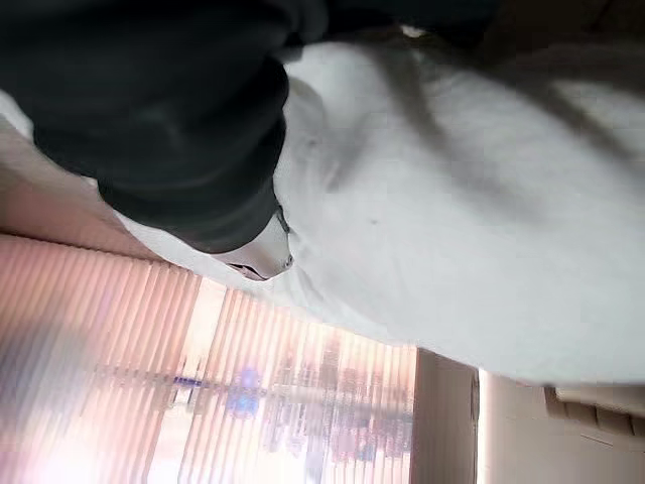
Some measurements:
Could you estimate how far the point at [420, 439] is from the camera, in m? 1.44m
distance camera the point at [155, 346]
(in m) 1.52m
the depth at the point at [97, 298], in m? 1.56m
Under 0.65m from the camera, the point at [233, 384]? nope
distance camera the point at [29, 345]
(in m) 1.48m
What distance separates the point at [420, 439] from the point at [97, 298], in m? 1.66m
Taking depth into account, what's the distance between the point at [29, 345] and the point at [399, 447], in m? 1.77m
